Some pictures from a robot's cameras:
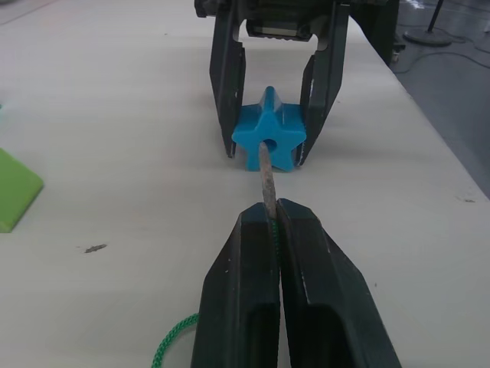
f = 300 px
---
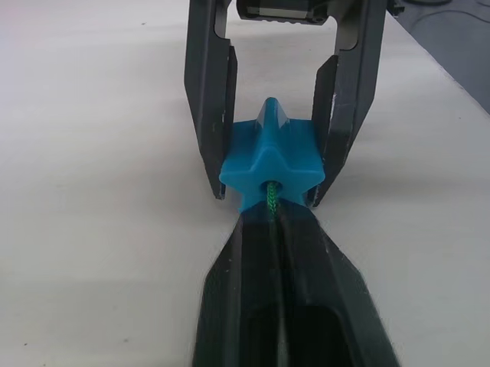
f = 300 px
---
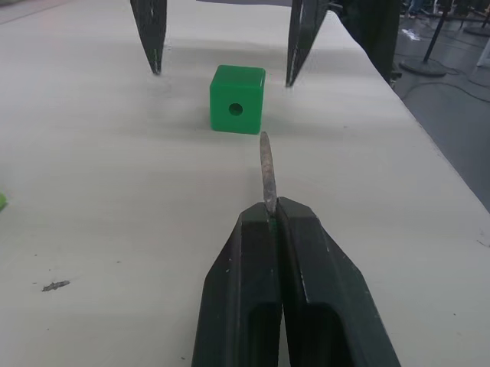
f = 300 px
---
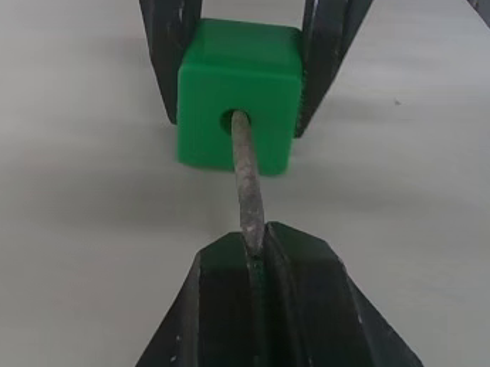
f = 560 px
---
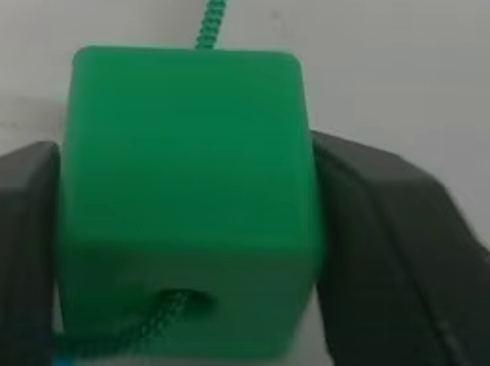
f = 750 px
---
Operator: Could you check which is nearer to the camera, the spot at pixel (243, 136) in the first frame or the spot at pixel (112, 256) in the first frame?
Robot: It's the spot at pixel (112, 256) in the first frame.
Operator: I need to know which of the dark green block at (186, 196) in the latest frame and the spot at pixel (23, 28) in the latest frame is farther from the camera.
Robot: It's the spot at pixel (23, 28) in the latest frame.
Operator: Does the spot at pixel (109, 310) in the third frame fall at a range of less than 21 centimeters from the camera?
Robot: yes
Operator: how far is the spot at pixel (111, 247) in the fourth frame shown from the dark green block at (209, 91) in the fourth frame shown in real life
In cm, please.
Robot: It comes to 4 centimeters.
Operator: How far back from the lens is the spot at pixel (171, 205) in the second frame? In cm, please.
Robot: 11 centimeters from the camera.
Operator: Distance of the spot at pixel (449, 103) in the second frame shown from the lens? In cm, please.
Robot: Depth: 15 centimeters.
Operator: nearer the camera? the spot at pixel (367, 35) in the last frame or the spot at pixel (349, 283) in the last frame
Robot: The spot at pixel (349, 283) in the last frame, I think.
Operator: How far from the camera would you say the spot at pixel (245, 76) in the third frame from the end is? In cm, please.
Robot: Maybe 17 centimeters.
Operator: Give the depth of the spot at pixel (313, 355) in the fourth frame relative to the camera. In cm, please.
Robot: 6 centimeters.
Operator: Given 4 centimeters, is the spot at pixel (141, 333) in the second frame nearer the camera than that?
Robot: no
